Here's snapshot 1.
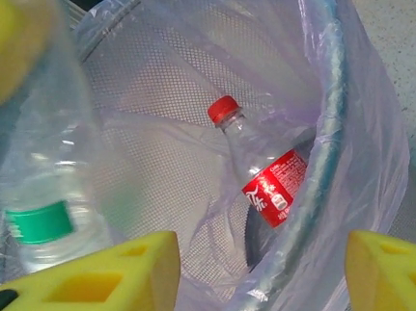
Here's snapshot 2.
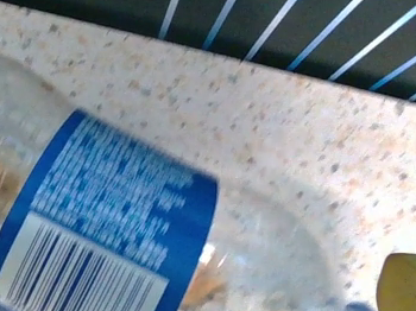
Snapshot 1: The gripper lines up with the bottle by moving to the right.
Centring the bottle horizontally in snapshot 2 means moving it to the right.
